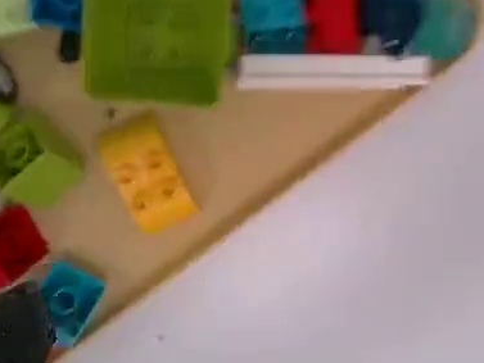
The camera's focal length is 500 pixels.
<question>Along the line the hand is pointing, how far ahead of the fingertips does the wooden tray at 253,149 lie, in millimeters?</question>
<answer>188 millimetres</answer>
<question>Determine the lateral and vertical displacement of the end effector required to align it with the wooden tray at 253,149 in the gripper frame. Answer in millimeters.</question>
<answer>22 millimetres left and 69 millimetres down</answer>
